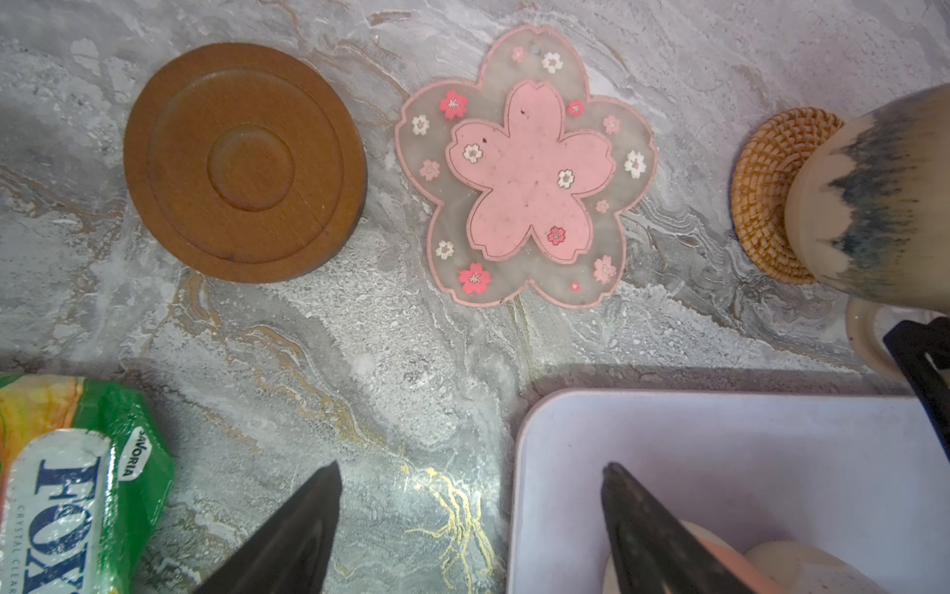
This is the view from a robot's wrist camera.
how about the rattan coaster near [783, 143], up or down from the gripper's centerline in the gripper cam?

up

Along the gripper's forward direction, how far do the fingertips have left to the brown disc near [245, 159]? (Unit: millimeters) A rough figure will do.

115 mm

Self-check: in my camera frame, up or down to aim at the brown disc near [245, 159]?

up

do i go right to grab the rattan coaster near [783, 143]? Answer yes or no.

yes

The brown disc near [245, 159] right of the gripper? Answer yes or no.

no

